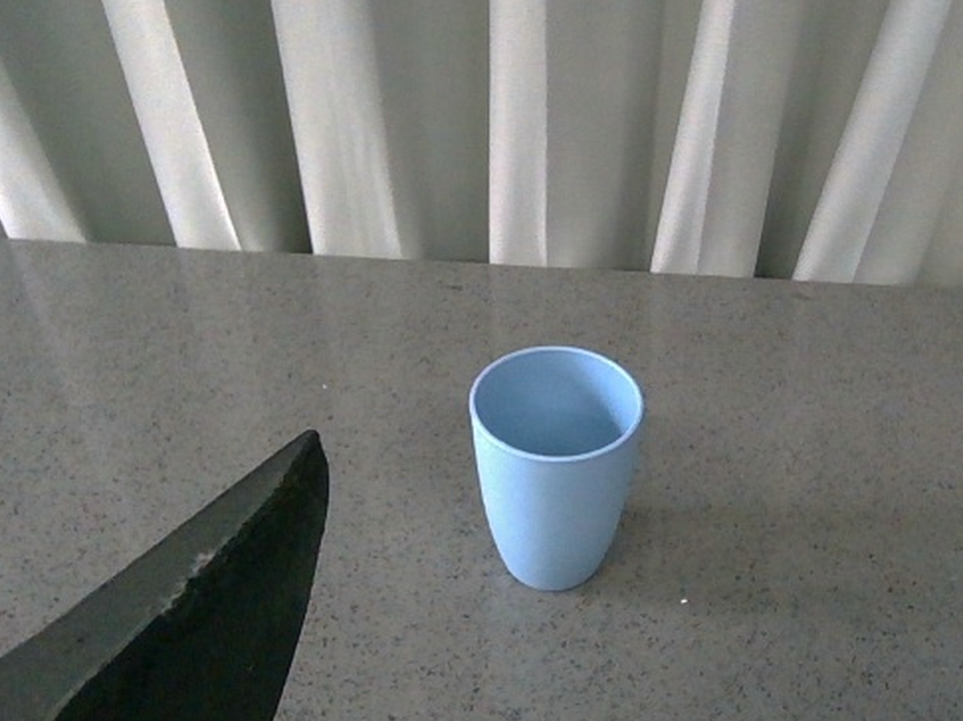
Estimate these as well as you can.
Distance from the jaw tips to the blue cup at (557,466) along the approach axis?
171 millimetres.

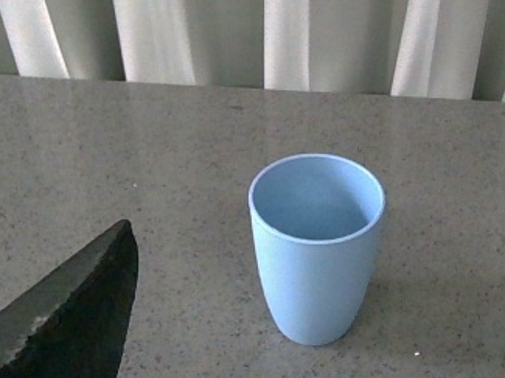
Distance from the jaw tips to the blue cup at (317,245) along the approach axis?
171 millimetres.

